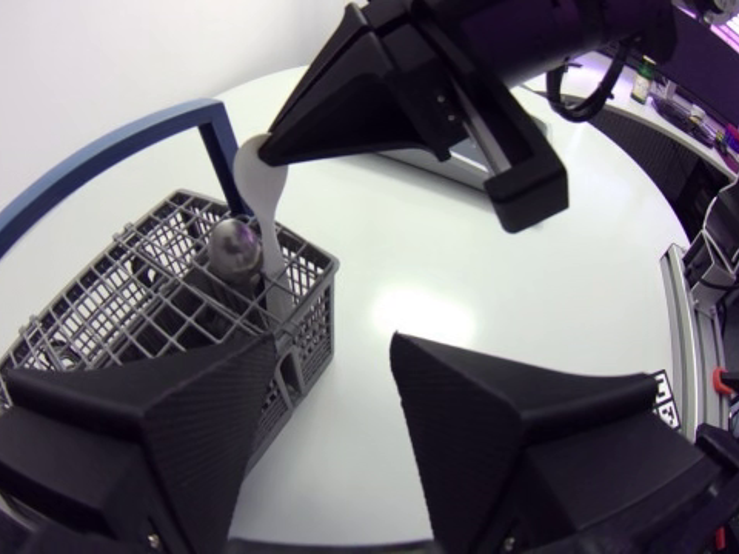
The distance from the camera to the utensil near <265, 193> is 16.1 centimeters.
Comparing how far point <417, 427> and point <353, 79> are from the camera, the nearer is point <417, 427>.
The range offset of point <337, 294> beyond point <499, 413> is 27.8 centimeters.
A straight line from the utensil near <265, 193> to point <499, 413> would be 14.6 centimeters long.
